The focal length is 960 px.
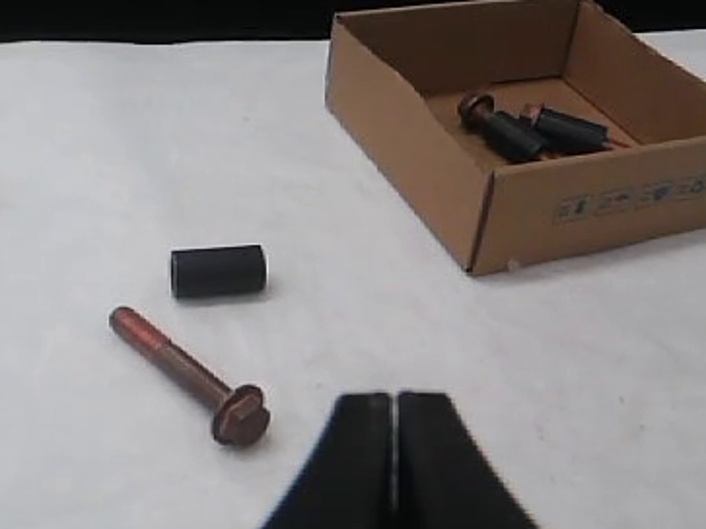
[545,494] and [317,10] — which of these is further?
[317,10]

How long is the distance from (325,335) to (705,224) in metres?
0.19

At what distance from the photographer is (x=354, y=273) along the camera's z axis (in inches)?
14.80

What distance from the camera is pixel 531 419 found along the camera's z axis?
326 millimetres

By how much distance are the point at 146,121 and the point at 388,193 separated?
11.9cm

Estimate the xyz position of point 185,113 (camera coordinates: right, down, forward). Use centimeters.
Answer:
(-8.0, -7.2, 45.6)

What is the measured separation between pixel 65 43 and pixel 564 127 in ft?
0.84

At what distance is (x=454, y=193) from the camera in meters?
0.38

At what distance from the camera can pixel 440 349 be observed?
0.35m

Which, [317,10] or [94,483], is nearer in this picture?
[94,483]

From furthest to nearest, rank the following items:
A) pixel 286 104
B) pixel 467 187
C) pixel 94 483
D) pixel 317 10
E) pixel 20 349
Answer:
1. pixel 317 10
2. pixel 286 104
3. pixel 467 187
4. pixel 20 349
5. pixel 94 483

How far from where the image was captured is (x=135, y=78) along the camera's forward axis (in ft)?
1.56

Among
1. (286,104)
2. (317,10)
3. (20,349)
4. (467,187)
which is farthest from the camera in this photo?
(317,10)

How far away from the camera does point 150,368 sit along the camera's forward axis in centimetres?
32.4

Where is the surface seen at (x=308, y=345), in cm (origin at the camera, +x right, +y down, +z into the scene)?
(-1.6, 2.8, 34.1)

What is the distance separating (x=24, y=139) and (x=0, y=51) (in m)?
0.08

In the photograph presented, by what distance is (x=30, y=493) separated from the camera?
281 mm

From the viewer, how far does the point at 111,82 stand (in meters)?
0.47

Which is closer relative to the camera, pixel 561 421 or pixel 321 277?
pixel 561 421

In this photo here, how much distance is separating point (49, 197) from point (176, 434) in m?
0.14

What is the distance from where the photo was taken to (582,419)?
1.078 ft

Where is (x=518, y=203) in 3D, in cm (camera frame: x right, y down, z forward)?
(6.4, -2.4, 36.8)
